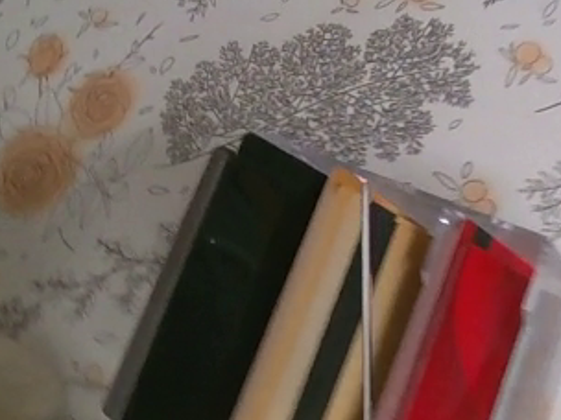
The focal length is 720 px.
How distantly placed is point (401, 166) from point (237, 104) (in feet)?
0.247

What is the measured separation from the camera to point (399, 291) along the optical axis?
0.225 m

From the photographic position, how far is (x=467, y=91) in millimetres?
282

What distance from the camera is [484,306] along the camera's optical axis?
0.217 meters

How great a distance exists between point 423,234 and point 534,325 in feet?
0.191

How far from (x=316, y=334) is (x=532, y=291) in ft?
0.293

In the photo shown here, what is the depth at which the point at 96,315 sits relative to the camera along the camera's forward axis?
0.294 meters

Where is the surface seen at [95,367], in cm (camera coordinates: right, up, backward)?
(-7.2, -6.2, -28.8)

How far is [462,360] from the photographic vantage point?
0.705ft

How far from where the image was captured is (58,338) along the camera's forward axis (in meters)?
0.296

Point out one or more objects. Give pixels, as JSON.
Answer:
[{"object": "thin pale card", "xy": [364, 321]}]

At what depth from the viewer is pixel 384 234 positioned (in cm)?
22.4

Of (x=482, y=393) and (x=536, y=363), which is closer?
(x=482, y=393)

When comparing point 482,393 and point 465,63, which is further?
point 465,63

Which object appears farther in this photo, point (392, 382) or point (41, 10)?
point (41, 10)

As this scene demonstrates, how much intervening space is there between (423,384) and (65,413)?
150 mm

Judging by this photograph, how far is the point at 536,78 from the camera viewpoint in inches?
10.89

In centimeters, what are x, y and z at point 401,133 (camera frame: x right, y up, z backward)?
(4.8, 3.0, -28.4)
